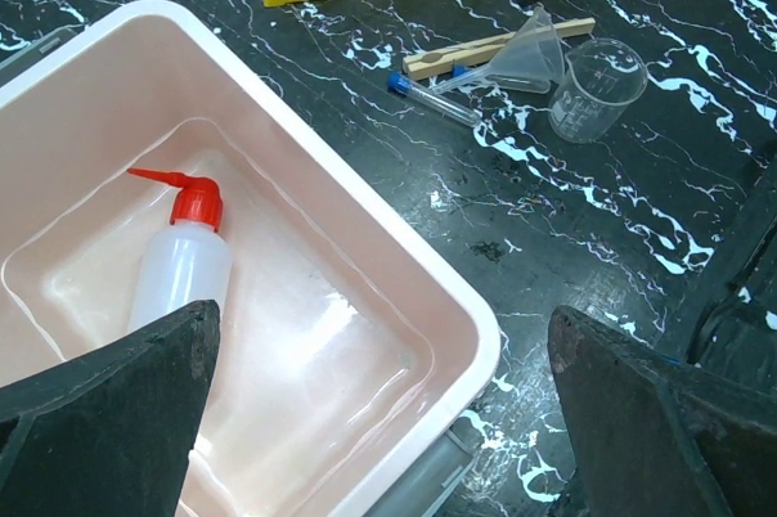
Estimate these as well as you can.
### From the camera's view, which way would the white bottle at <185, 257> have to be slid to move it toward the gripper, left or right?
right

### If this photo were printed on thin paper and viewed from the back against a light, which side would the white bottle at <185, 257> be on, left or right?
right

